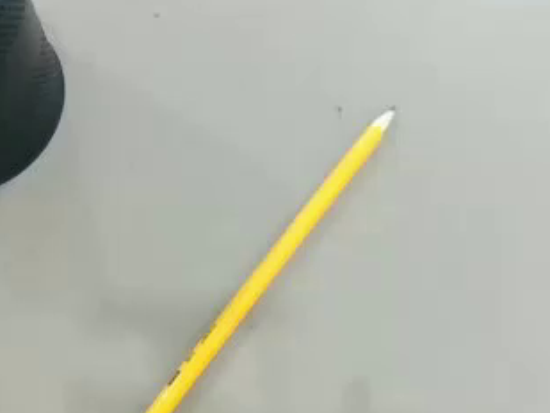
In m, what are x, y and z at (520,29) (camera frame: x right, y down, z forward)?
(0.121, -0.091, 0.299)

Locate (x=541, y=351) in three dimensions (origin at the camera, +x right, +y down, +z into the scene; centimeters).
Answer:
(11.8, 6.1, 26.2)

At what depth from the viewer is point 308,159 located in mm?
265

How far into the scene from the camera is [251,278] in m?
0.247

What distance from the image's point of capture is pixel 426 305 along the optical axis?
0.849 feet

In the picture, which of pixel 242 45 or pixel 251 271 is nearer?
pixel 251 271

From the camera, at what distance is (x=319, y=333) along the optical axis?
9.82 inches

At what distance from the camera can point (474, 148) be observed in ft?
0.915

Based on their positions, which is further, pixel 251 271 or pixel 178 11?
pixel 178 11

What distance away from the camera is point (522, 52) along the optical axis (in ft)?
0.970

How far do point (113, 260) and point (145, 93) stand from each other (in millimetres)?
70

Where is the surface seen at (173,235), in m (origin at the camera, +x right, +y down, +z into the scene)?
(-0.039, 0.011, 0.250)

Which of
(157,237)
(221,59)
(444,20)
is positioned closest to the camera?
(157,237)

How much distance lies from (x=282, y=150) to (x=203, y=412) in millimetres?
109

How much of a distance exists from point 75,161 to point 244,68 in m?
0.080

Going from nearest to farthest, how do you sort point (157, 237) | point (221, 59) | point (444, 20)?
point (157, 237) → point (221, 59) → point (444, 20)

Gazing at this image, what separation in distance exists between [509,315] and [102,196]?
177 millimetres

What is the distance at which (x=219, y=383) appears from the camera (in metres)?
0.239

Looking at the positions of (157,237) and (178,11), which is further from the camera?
(178,11)

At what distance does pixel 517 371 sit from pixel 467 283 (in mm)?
44

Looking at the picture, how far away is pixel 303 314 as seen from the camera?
0.250 metres

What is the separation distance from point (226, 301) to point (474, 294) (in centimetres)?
10.4

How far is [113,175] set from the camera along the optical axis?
0.252 meters
